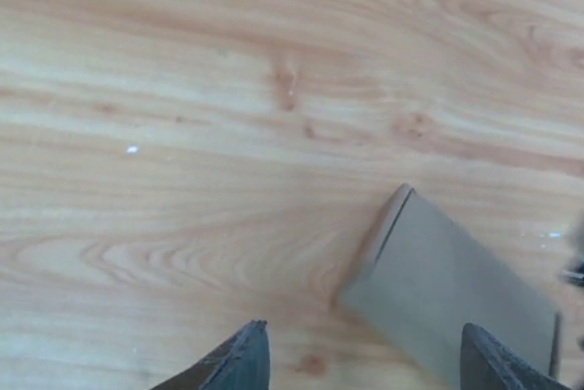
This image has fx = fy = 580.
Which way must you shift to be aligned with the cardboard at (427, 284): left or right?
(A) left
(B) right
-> (B)
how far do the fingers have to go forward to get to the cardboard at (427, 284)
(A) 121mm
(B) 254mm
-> (A)
